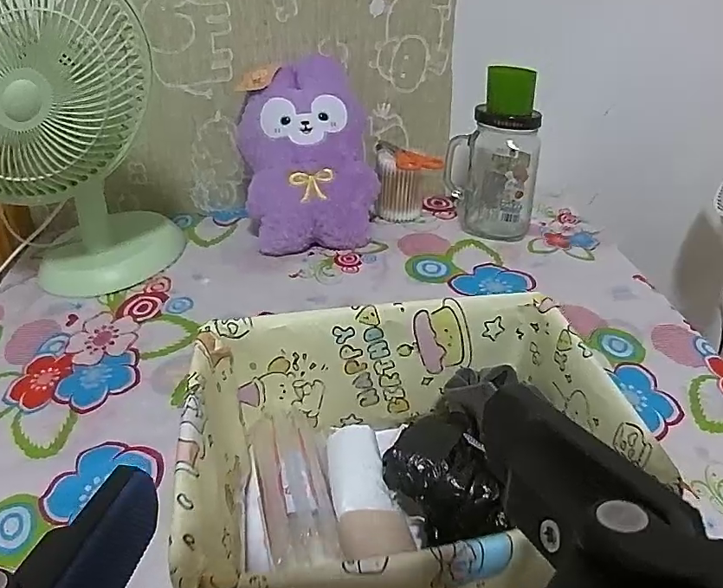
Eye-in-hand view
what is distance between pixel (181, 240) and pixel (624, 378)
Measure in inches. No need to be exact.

18 in

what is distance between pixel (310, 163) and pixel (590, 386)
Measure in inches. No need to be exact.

15 in

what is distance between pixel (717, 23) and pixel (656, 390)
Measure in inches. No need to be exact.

24 in

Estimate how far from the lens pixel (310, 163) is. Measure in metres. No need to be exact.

0.52 m

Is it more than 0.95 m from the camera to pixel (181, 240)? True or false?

false

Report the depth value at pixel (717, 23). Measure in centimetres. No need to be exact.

59 cm

